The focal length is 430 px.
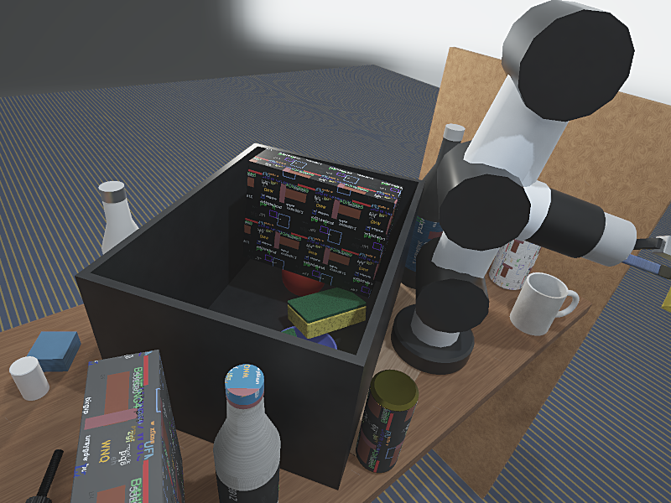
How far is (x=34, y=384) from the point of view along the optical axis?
539mm

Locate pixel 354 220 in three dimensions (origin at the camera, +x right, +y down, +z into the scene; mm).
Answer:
(26, -42, 592)

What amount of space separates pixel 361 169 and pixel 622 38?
0.388 m

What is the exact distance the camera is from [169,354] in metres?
0.450

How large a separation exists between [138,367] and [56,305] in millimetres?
1815

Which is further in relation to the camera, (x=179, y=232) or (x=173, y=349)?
(x=179, y=232)

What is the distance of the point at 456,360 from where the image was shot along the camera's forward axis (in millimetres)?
633

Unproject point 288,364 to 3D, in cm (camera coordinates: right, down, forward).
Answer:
(-4.4, 10.5, 39.9)

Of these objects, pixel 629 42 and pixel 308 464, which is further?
pixel 308 464

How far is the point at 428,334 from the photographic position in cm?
64.0

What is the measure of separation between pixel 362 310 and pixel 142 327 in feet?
1.082

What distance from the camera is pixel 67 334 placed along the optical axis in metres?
0.610

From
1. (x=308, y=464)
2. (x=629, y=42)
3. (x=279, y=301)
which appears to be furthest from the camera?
(x=279, y=301)

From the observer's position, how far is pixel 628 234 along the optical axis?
50.7cm

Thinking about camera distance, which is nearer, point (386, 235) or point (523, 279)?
point (386, 235)

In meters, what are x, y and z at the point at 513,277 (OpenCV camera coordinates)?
(0.339, 0.050, 0.812)

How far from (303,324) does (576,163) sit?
62.2cm

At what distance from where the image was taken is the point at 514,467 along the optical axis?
1462mm

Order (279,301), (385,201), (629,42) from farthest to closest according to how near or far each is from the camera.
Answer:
(279,301)
(385,201)
(629,42)

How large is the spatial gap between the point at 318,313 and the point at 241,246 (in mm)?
227

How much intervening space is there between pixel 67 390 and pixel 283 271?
34.5cm

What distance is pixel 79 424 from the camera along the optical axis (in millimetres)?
531

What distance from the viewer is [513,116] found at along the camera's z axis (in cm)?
44.3
